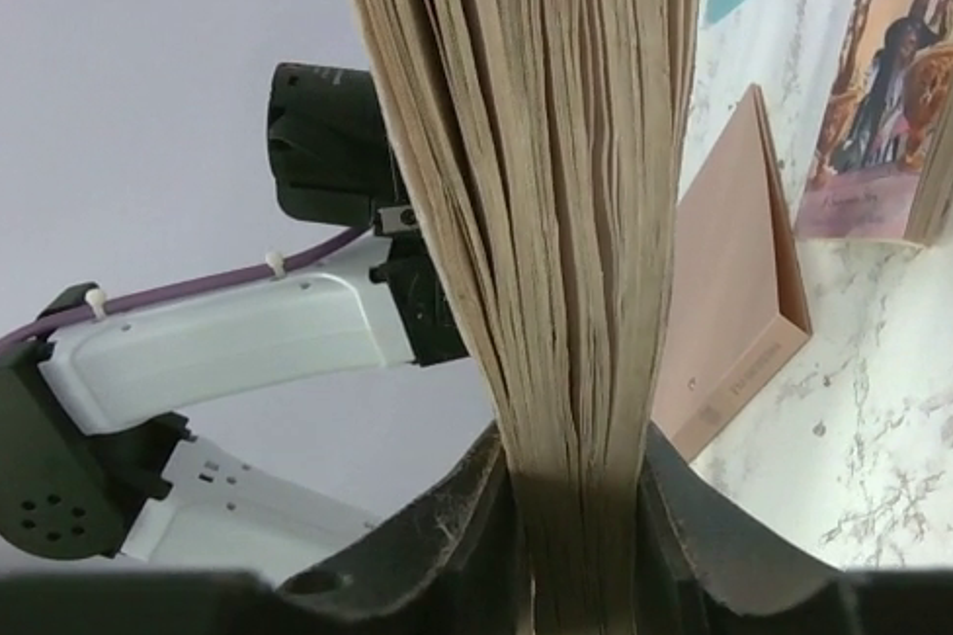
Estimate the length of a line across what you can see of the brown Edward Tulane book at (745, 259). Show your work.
Physical size ≈ 22.2 cm
Edge pixels: (726, 425), (763, 111)
Apparent size = √((763 − 726)² + (425 − 111)²) = 316 px
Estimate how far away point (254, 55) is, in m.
0.726
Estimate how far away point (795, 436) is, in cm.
41.2
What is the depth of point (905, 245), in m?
0.357
